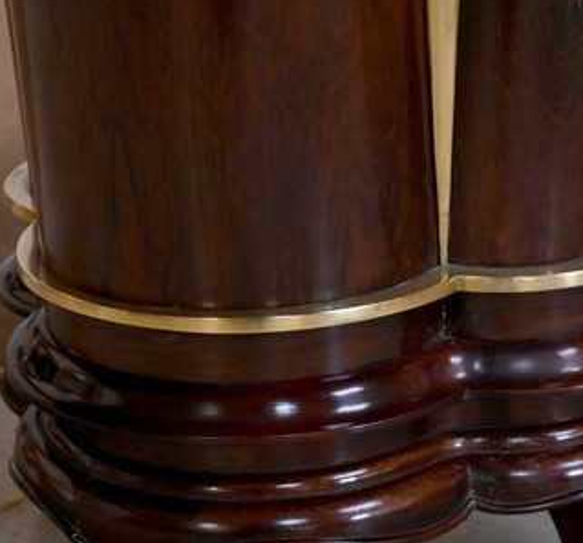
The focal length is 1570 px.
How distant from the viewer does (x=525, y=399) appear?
3.37 ft

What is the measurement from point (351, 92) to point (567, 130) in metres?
0.15

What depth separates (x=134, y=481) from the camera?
1.02 meters

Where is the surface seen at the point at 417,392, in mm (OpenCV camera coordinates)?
(81, 77, 1005)

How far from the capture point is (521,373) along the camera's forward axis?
1026mm

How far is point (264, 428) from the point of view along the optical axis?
3.21 feet

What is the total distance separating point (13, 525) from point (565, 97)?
64 cm

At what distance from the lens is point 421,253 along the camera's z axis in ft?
3.27

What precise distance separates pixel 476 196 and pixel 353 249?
0.09 meters

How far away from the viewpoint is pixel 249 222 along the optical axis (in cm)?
94

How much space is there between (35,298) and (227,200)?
0.37 meters

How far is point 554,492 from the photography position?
104 centimetres

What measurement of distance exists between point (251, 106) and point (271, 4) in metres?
0.06

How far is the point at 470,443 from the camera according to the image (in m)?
1.04

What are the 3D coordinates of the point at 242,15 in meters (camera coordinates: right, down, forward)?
(-0.03, -0.14, 0.90)

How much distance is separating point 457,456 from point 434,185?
0.60 ft

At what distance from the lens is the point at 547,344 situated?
1.03 metres

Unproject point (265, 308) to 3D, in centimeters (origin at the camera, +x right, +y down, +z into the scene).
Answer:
(-2, 2, 96)
